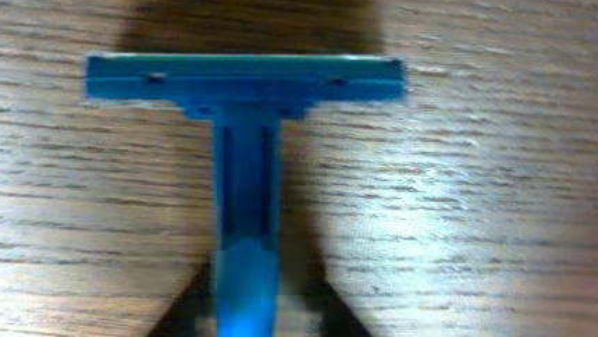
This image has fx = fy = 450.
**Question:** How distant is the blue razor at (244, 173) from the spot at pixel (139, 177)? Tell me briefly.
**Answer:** About 1.0 inches, straight-line.

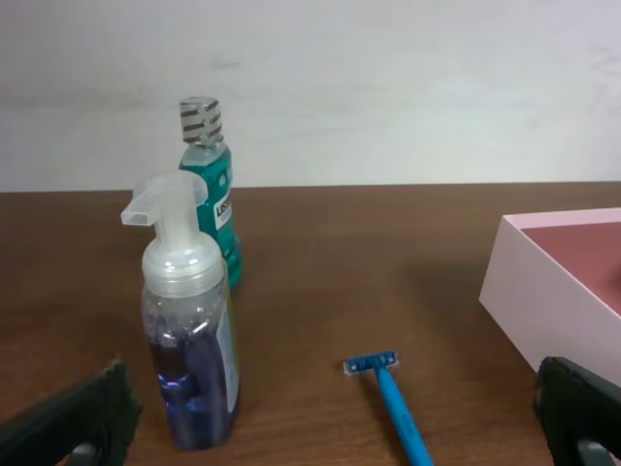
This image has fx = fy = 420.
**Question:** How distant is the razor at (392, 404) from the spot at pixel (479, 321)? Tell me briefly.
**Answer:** About 5.4 inches, straight-line.

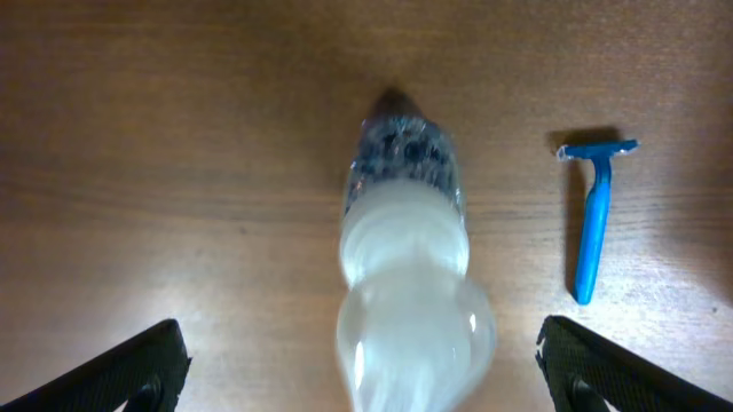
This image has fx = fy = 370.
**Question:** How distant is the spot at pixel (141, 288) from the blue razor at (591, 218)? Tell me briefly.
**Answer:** About 12.3 inches, straight-line.

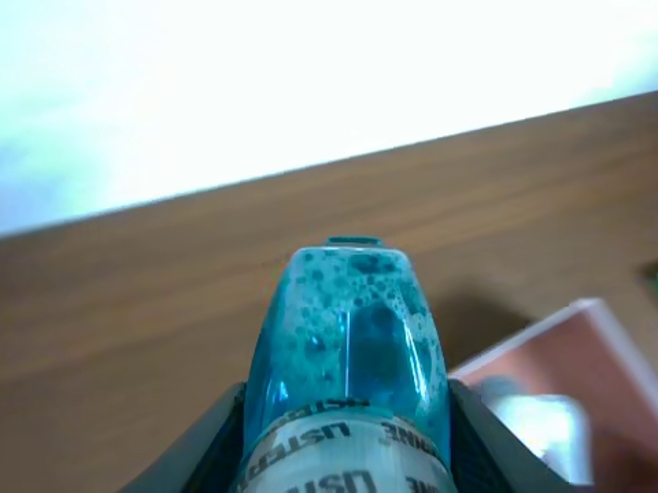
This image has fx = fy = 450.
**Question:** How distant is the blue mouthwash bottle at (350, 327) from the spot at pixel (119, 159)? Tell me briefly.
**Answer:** About 16.5 inches, straight-line.

